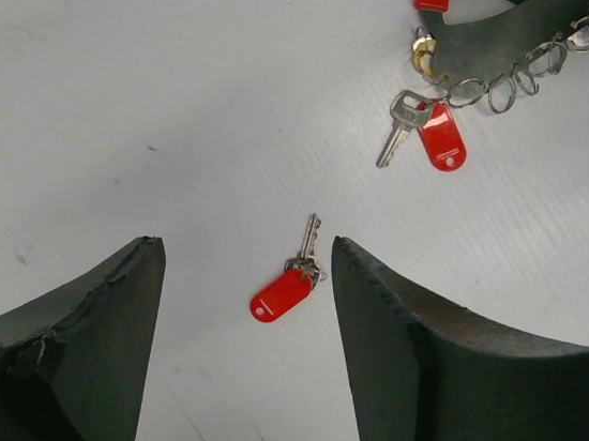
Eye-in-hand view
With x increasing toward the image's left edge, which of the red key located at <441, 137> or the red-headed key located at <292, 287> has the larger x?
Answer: the red-headed key
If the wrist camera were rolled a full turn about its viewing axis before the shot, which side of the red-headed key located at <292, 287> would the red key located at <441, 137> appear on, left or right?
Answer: right
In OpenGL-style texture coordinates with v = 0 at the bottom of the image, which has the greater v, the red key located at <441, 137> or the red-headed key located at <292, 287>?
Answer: the red key
